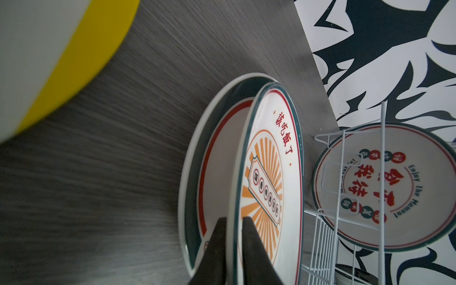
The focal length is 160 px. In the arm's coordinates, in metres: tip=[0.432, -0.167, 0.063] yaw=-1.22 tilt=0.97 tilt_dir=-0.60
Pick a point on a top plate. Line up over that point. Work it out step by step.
Top plate: pixel (420, 164)
Where the gripper would land: (189, 208)
Offset right in the image ≈ 0.291 m
Offset up in the image ≈ 0.014 m
Image right, in the arm's axes = (cos(yaw), sin(yaw)) = (cos(-1.22), sin(-1.22)) = (0.344, -0.939)
Image up, in the arm's axes = (-sin(yaw), cos(yaw)) = (0.939, 0.344)
Move = offset right * image right + offset up * image up = 0.291 * (0.344, -0.939) + 0.014 * (0.939, 0.344) = (0.113, -0.268) m
New position = tip + move = (0.432, -0.167) + (0.113, -0.268) = (0.545, -0.435) m
Length of the move = sqrt(0.113^2 + (-0.268)^2) = 0.291 m
Lined up before moving (within 0.02 m)? 0.291 >= 0.02, so no
